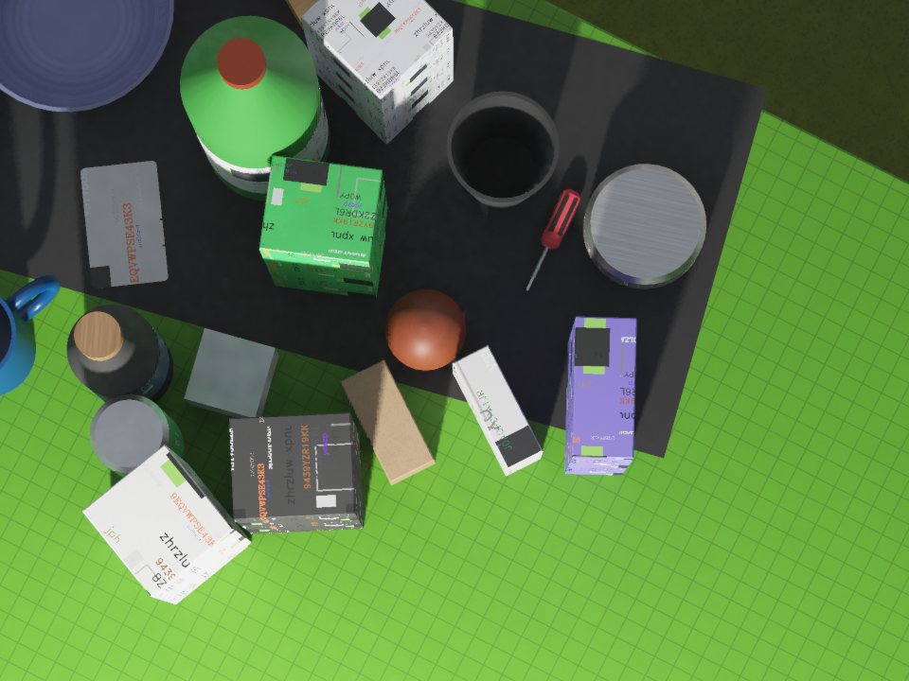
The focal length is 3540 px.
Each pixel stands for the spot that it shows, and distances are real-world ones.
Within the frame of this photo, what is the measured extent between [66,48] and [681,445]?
0.517m

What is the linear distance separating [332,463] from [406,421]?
0.573 ft

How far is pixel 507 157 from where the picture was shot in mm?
2496

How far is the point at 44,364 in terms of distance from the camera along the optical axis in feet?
8.158

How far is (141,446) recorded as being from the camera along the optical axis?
2346 mm

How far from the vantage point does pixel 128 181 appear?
8.196ft

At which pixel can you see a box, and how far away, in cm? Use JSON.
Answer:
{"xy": [296, 473], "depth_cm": 227.6}

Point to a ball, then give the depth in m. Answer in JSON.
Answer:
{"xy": [425, 329], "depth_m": 2.432}

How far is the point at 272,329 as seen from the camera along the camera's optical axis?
2488 millimetres

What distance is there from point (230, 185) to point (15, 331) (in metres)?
0.199

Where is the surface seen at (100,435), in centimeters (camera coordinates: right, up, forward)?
(-23.5, -6.3, 234.7)

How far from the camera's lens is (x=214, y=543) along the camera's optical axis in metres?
2.271

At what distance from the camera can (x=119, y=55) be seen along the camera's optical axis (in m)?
2.501

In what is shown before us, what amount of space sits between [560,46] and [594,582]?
0.380 meters

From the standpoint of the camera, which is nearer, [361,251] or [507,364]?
[361,251]

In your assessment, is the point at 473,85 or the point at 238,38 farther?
the point at 473,85

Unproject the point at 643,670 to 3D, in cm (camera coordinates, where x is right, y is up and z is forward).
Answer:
(13.2, -23.0, 246.5)

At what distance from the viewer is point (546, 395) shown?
2.483 meters
